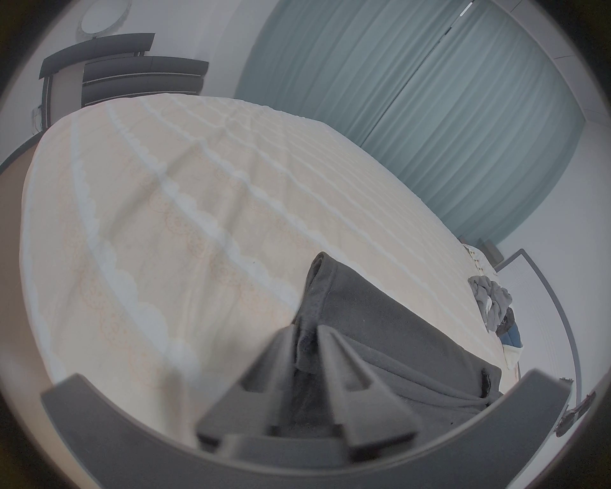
### Guess how far the spot at pixel <211, 129> is from the lens. Measure in cm. A rough figure will do. Just the number.
21

### From the spot at pixel <186, 197>, how far is the spot at pixel <207, 301> (cm)? A rough figure will do. Just the number.
10

### Is it the case that the spot at pixel <440, 226> is closer to the camera than the spot at pixel <259, 322>?
no

### Report the depth value at the spot at pixel <403, 144>. Measure in cm. A rough figure will do. Just the number.
112

### The spot at pixel <341, 116> is how far from the camera (cm)? A rough figure will do. Just the number.
121

### i need the depth for the spot at pixel <207, 301>
Measure in cm. A rough figure will do. Just the number.
9

### What's the depth to the spot at pixel <186, 197> (cm)? A rough figure will do. Just the number.
12

